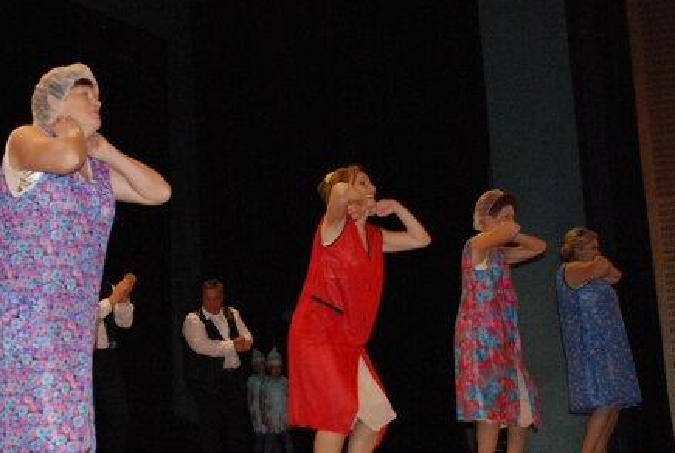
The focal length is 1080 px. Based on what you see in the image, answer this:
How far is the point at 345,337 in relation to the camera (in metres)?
4.12

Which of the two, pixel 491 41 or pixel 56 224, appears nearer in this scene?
pixel 56 224

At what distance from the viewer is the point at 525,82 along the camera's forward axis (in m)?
10.1

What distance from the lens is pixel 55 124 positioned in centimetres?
302

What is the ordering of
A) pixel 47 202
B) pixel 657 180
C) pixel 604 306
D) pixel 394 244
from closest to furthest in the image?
1. pixel 47 202
2. pixel 394 244
3. pixel 604 306
4. pixel 657 180

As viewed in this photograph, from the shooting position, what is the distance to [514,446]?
5503 millimetres

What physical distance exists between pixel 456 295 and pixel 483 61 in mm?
2216

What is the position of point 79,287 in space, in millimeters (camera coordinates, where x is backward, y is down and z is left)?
(-2945, 169, 715)

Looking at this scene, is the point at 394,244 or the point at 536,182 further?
the point at 536,182

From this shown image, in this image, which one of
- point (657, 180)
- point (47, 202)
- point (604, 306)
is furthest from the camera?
point (657, 180)

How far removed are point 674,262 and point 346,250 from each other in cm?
550

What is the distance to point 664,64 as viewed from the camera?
930cm

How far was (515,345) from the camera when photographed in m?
5.57

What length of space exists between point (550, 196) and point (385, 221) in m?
1.52

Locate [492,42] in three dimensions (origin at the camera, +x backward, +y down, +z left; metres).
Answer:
(-10.29, -1.70, -1.42)

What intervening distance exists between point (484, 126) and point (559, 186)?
915 millimetres

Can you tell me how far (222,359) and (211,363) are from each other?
0.09 m

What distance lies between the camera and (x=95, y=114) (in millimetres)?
3058

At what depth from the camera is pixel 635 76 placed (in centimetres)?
937

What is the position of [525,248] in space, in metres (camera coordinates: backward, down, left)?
(-5.69, 0.12, -0.96)

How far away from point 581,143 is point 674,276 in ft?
4.69

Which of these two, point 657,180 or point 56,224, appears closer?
point 56,224

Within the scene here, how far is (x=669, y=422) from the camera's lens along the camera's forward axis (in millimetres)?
8782
